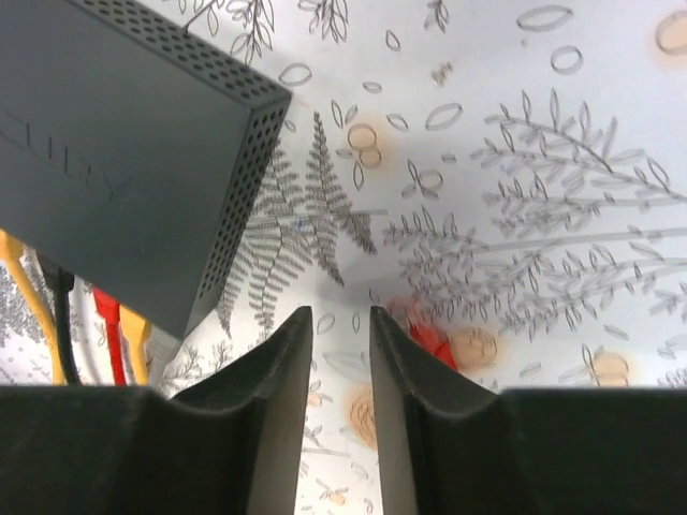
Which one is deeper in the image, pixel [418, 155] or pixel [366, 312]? That's pixel [366, 312].
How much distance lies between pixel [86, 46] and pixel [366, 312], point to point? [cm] I get 12.0 centimeters.
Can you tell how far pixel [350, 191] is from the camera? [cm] That's 13.6 centimeters.
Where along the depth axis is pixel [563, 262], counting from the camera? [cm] It's 12.5 centimeters away.
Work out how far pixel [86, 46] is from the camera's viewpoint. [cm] The depth is 11.4 centimeters.
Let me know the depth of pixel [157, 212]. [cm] Looks like 13.4 centimeters.
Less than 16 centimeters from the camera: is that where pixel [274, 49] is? yes
